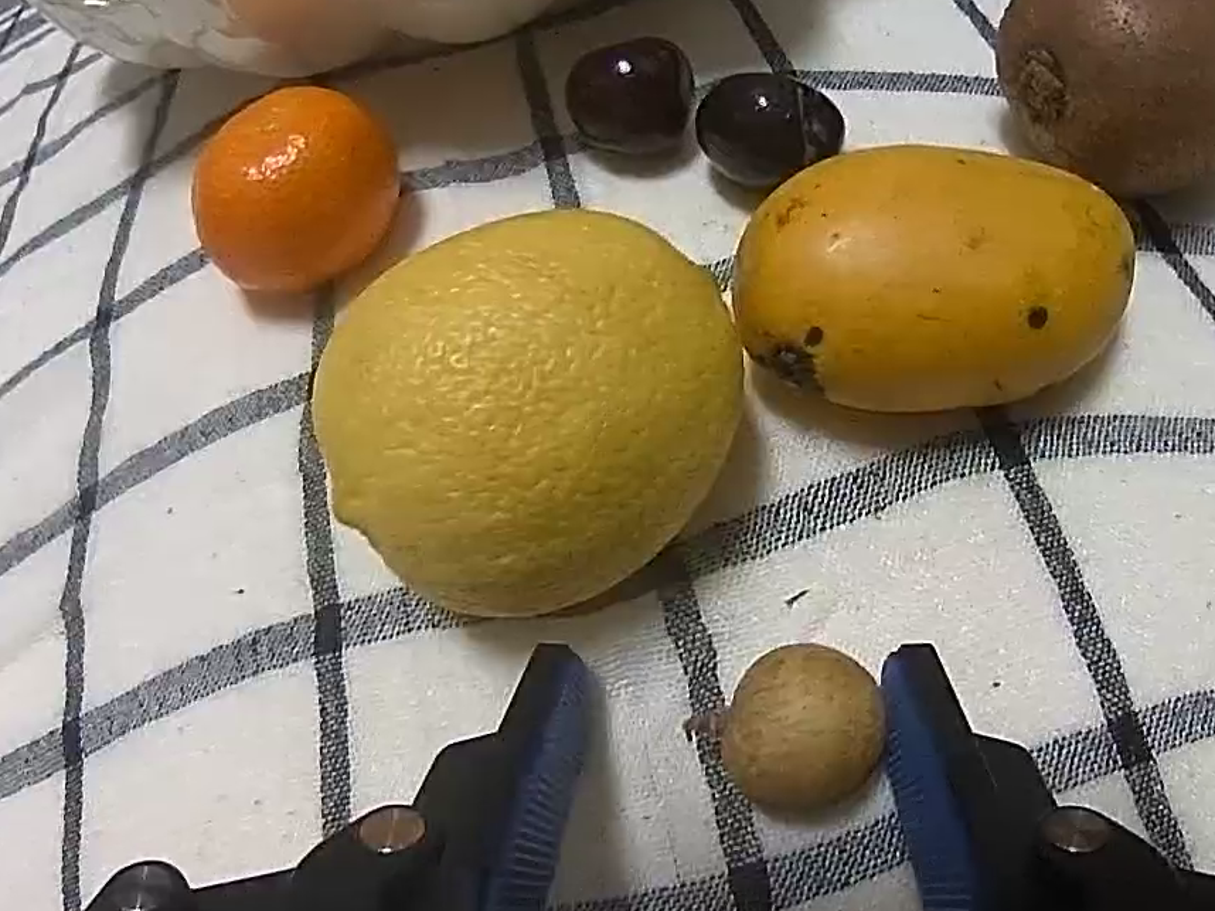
Work out whether the small tan fruit at pixel 800,738 or the white cloth at pixel 77,624 is the more distant one. Return JSON. Answer: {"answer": "white cloth"}
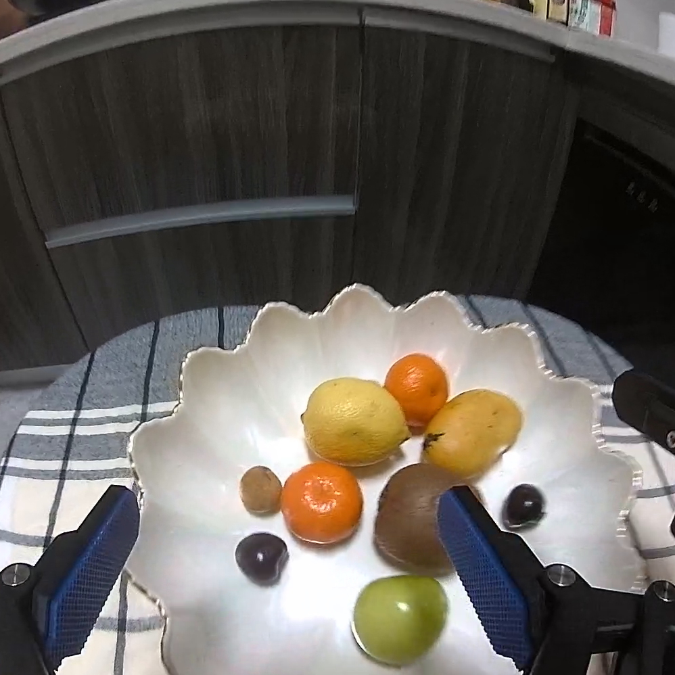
Work out whether the bowl at pixel 276,651 or the lemon at pixel 354,423 is the more distant one. Return JSON. Answer: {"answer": "lemon"}
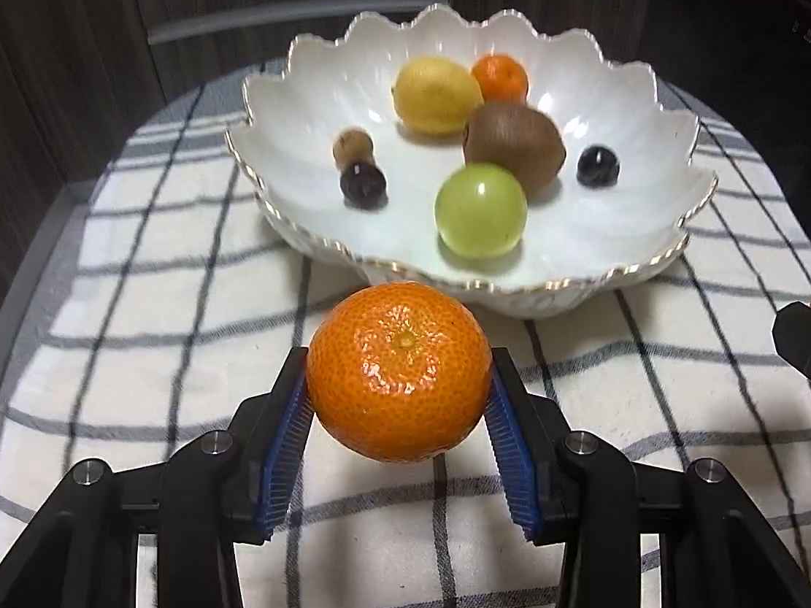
Work out whether the small mandarin at pixel 401,362 or the bowl at pixel 587,240 is the more distant one. Return JSON. Answer: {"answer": "bowl"}
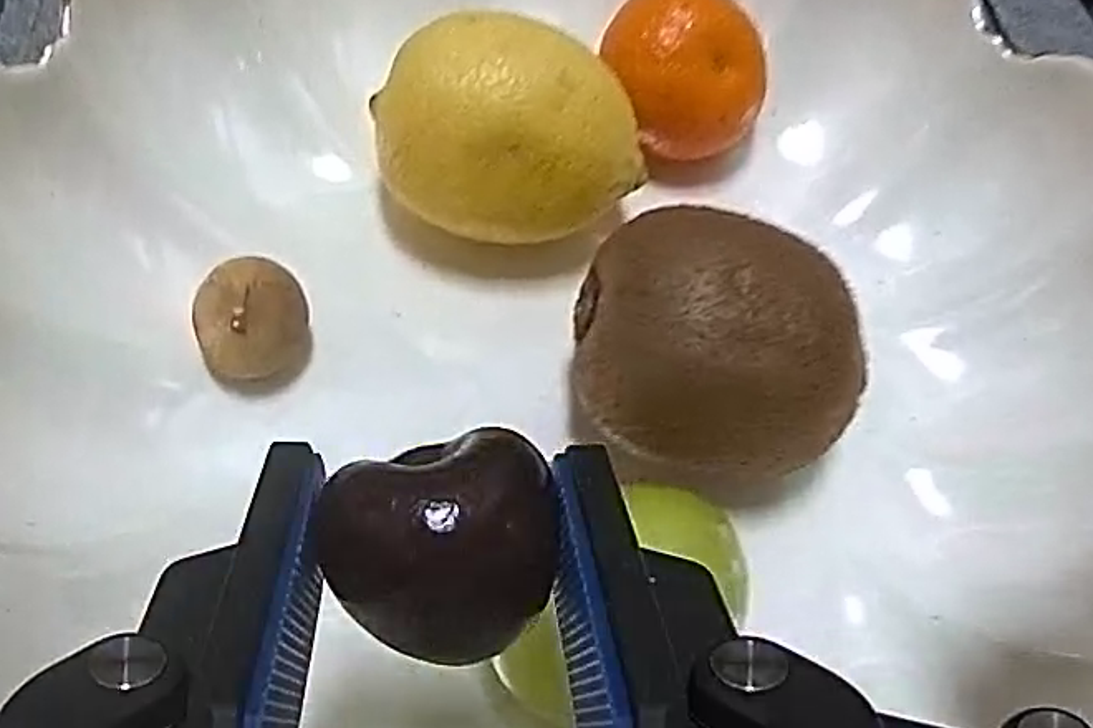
Work out whether the green apple at pixel 673,522 or the white scalloped bowl at pixel 948,558 is the more distant one. Return JSON. Answer: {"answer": "white scalloped bowl"}
